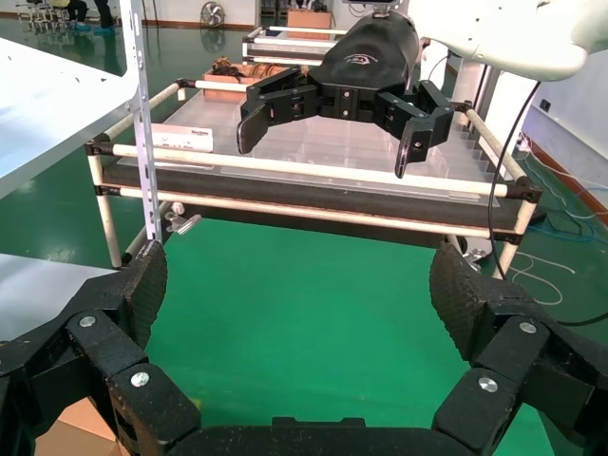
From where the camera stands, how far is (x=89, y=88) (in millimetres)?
585

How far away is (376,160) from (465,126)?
0.493 metres

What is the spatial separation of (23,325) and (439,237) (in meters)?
0.915

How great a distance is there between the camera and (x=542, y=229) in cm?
264.0

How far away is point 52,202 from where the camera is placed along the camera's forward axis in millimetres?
2416

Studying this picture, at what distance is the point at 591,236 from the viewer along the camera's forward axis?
102.92 inches

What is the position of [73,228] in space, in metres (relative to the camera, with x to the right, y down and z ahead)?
(-1.296, 0.003, 2.240)

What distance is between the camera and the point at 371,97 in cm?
31.4

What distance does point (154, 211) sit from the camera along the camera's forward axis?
0.724 metres

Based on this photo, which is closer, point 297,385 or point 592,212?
point 297,385

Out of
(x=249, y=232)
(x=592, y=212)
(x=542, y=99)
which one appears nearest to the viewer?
(x=249, y=232)

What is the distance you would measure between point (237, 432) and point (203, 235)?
2.336ft

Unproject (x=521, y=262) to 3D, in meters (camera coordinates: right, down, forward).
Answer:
(1.181, 0.191, 2.320)

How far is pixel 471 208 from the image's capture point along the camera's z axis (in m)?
1.004

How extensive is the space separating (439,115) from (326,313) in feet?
1.358

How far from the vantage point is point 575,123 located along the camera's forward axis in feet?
10.200

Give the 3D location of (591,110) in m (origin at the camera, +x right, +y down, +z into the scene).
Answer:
(1.974, -0.808, 2.961)

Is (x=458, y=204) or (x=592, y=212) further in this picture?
(x=592, y=212)

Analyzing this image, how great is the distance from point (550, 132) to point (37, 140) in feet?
12.361

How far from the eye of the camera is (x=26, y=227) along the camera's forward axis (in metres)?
2.198

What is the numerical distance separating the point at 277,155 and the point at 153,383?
100.7 centimetres

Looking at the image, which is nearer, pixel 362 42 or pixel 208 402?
pixel 362 42

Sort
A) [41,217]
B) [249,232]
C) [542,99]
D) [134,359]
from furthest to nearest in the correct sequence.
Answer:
1. [542,99]
2. [41,217]
3. [249,232]
4. [134,359]
